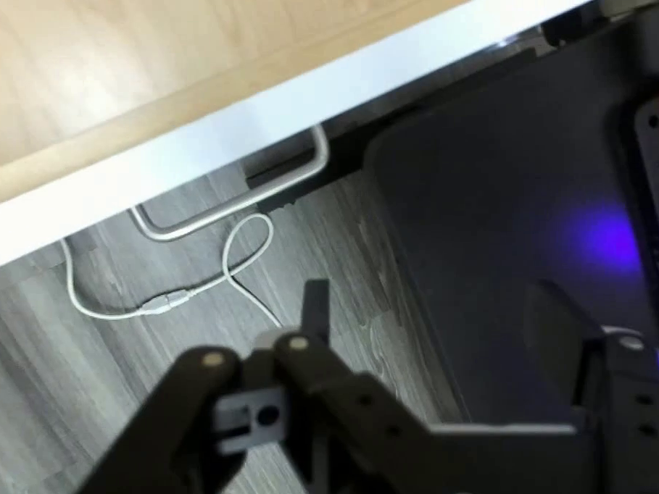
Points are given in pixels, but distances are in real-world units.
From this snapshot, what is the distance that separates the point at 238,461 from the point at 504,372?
236 mm

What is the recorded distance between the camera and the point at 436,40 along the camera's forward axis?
21.1 cm

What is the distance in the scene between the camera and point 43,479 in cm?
96.8

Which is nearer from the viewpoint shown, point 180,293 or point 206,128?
point 206,128

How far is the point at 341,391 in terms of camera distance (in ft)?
0.318

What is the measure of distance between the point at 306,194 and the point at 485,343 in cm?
72.5

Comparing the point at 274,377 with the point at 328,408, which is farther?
the point at 274,377

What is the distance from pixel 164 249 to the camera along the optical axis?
3.101 ft

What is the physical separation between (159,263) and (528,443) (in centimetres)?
92.0

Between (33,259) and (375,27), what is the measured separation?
83.8 cm

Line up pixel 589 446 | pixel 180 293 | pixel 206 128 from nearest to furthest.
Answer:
pixel 589 446, pixel 206 128, pixel 180 293

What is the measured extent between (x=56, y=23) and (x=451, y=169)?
0.701 feet

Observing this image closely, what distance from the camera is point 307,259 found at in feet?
3.395

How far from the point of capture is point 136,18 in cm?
27.4

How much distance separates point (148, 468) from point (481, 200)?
0.798ft

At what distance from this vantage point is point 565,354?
0.138 metres

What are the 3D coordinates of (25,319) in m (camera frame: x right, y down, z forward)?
(-0.514, 0.123, 0.900)

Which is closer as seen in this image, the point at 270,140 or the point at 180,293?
the point at 270,140

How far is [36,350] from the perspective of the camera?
0.916 metres

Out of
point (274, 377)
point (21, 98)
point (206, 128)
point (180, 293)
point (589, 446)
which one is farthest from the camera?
point (180, 293)

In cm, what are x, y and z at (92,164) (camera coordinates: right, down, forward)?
(-8.5, -3.0, 19.1)

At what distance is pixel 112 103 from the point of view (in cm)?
28.1

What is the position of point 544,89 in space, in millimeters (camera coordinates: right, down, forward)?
(116, -85, 287)
